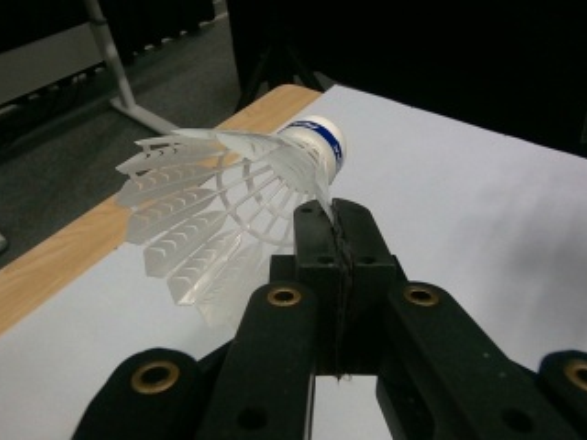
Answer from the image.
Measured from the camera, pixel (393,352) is 3.0 inches away.
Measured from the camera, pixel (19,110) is 74.5 inches away.
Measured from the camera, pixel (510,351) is 12.0 inches away.
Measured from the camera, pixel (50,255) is 16.4 inches away.
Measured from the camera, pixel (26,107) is 75.5 inches away.
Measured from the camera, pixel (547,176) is 17.4 inches away.
